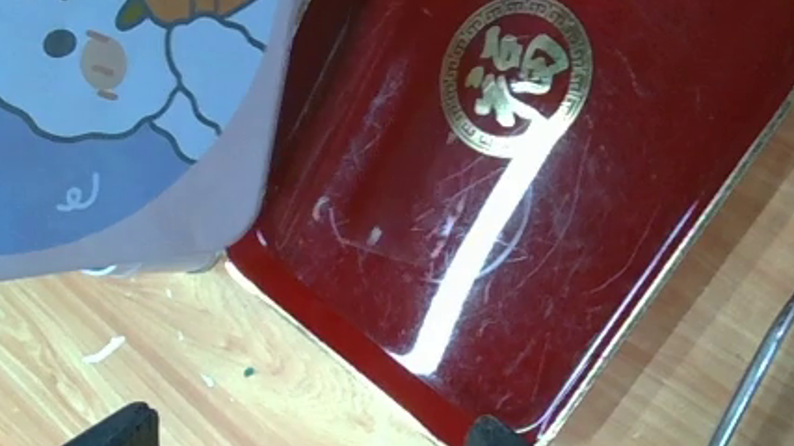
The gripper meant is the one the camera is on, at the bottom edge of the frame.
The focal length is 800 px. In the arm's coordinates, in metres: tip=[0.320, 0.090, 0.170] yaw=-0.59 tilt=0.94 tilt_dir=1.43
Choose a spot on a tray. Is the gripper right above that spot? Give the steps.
Tray: at (530, 147)
Going straight down, the gripper lands at: (551, 355)
Gap right in the picture ~ -0.007 m
Gap up in the picture ~ 0.072 m
Picture right, in the arm's axes = (cos(yaw), sin(yaw)) = (cos(-0.59), sin(-0.59)) = (0.831, -0.556)
Picture up, in the arm's axes = (-sin(yaw), cos(yaw)) = (0.556, 0.831)
Move = gap right * picture right + gap up * picture up = -0.007 * (0.831, -0.556) + 0.072 * (0.556, 0.831) = (0.034, 0.064) m
New position = tip + move = (0.320, 0.090) + (0.034, 0.064) = (0.354, 0.154) m
Distance to move = sqrt(0.034**2 + 0.064**2) = 0.072 m
Lined up (within 0.02 m)? 0.072 >= 0.02, so no
